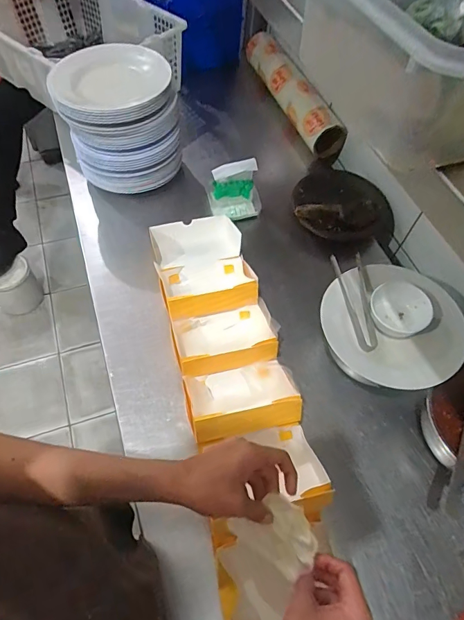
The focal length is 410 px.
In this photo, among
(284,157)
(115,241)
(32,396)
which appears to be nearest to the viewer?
(115,241)

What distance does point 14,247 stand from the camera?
5.237ft

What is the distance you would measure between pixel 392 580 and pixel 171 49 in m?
1.158

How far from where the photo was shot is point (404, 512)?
0.597 metres

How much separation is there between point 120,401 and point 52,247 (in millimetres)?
1577

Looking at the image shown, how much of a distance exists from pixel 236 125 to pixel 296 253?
1.510ft

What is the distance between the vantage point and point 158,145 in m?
0.808

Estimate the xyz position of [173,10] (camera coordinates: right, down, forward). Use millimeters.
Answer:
(-152, -776, 1053)

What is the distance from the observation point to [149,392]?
671mm

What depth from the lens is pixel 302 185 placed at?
0.909 m

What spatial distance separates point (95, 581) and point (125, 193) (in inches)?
29.73

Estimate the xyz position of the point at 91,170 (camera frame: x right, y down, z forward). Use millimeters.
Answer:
(-296, -293, 855)

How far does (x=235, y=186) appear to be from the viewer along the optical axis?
33.29 inches

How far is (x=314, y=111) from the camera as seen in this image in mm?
958

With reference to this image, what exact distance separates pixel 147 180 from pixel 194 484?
2.208ft

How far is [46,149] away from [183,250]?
1.795m

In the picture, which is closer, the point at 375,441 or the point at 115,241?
the point at 375,441

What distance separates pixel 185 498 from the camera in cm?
39.7

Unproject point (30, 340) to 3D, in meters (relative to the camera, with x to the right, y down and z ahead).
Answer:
(-0.821, 0.123, 1.650)

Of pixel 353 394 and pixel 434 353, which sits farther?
pixel 353 394

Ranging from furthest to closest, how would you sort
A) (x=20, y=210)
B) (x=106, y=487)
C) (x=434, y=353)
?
(x=20, y=210) → (x=434, y=353) → (x=106, y=487)

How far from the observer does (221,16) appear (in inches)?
44.17

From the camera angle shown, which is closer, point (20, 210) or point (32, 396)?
point (32, 396)
